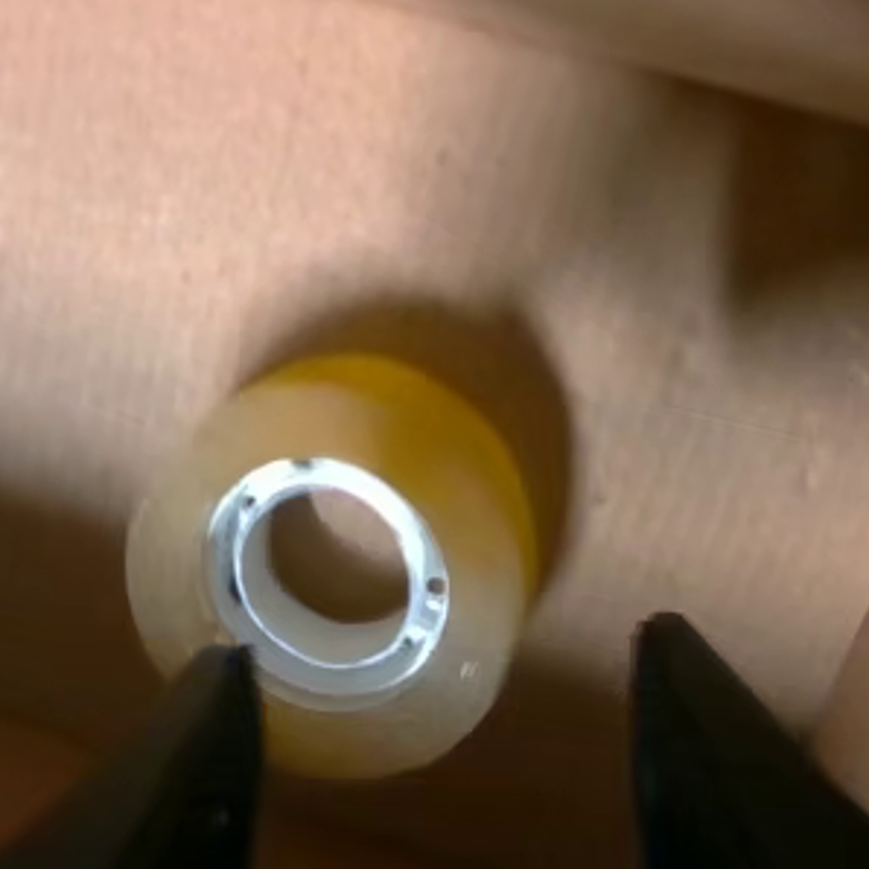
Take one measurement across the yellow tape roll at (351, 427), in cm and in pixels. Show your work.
Real size ≈ 5.3 cm
Opposite edges: (196, 439), (498, 687)
Apparent size = √((498 - 196)² + (687 - 439)²) = 391 px
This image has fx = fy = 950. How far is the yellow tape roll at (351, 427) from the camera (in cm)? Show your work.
Depth = focal length · real size / apparent size = 950 · 5.3 / 391 = 12.9 cm
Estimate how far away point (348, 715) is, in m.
0.133
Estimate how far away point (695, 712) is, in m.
0.071
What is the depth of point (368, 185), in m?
0.129
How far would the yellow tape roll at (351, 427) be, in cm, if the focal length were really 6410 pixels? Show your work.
Depth = focal length · real size / apparent size = 6410 · 5.3 / 391 = 86.9 cm
